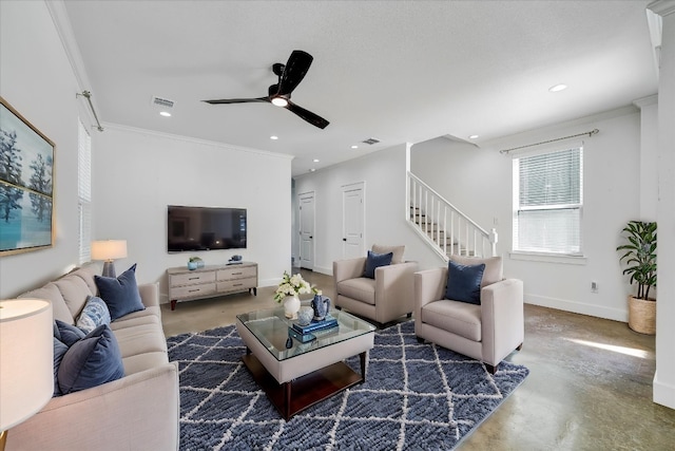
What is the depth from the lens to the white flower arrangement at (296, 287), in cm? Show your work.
Edges: (274, 299), (318, 289)
Real size across the line of sight ≈ 37.9 cm
Apparent size = √((318 − 274)² + (299 − 289)²) = 45 px
Focal length ≈ 290 px
Depth = focal length × real size ÷ apparent size = 290 × 37.9 ÷ 45 = 244.2 cm
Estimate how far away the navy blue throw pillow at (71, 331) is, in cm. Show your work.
Edges: (54, 320), (81, 339)
Real size across the line of sight ≈ 14.3 cm
Apparent size = √((81 − 54)² + (339 − 320)²) = 33 px
Depth = focal length × real size ÷ apparent size = 290 × 14.3 ÷ 33 = 125.7 cm
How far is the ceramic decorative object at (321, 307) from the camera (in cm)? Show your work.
Edges: (320, 294), (320, 320)
Real size across the line of sight ≈ 20.6 cm
Apparent size = 320 − 294 = 26 px
Depth = focal length × real size ÷ apparent size = 290 × 20.6 ÷ 26 = 229.8 cm
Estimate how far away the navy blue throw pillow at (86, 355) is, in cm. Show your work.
Edges: (56, 373), (120, 352)
Real size across the line of sight ≈ 24.9 cm
Apparent size = √((120 − 56)² + (373 − 352)²) = 67 px
Depth = focal length × real size ÷ apparent size = 290 × 24.9 ÷ 67 = 107.8 cm
